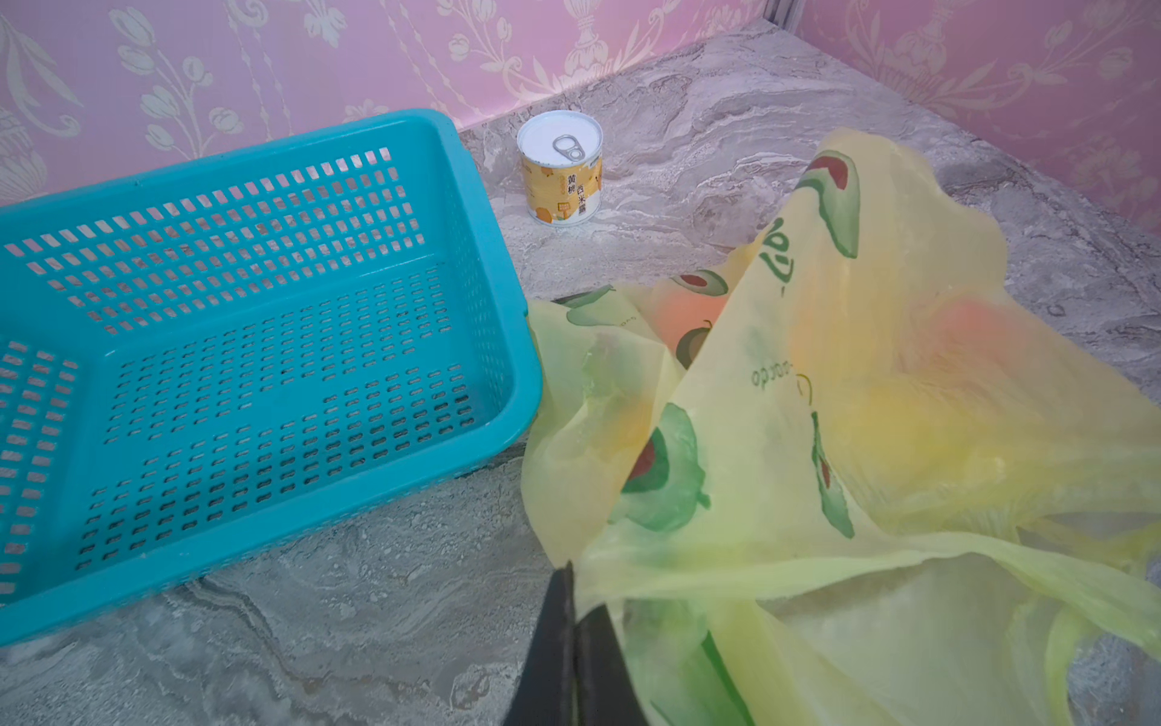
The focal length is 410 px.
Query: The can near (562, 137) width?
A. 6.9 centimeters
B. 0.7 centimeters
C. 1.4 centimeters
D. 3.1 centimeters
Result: A
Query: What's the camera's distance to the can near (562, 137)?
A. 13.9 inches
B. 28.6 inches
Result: A
